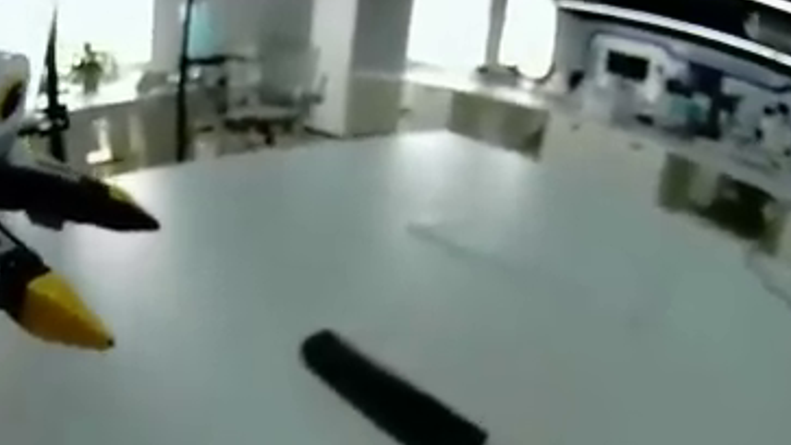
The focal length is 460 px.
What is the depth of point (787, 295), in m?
0.58
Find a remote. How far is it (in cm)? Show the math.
Pixel: (393, 400)
Edges: (374, 424), (405, 378)
Size in the image = √((405 - 374)² + (424 - 378)²) = 55 px
Physical size ≈ 3.8 cm
Depth = focal length · physical size / size in the image = 460 · 3.8 / 55 = 31.8 cm
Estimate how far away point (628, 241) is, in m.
0.66
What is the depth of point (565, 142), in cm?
267.0
